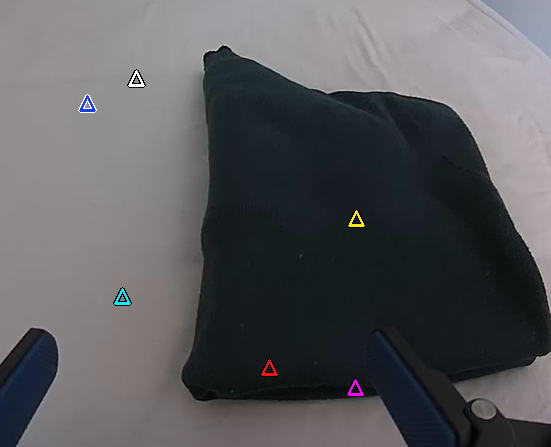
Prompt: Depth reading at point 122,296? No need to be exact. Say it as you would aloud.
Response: One hundred eighty-two millimetres

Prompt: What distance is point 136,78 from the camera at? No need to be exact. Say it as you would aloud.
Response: Three hundred eight millimetres

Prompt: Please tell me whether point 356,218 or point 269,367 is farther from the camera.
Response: Point 356,218

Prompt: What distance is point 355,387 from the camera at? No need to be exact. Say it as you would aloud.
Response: One hundred sixty-six millimetres

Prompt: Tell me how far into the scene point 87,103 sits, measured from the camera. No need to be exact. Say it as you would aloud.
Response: Two hundred seventy-nine millimetres

